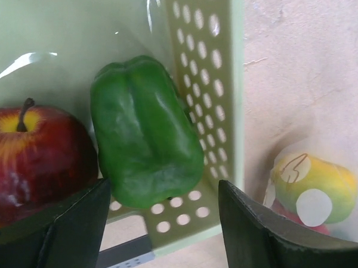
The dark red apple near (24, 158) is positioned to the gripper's left.
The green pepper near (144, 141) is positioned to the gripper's left.
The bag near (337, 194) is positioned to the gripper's right.
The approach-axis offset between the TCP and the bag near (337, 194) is 3.0 cm.
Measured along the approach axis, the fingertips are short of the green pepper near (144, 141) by 1.6 cm.
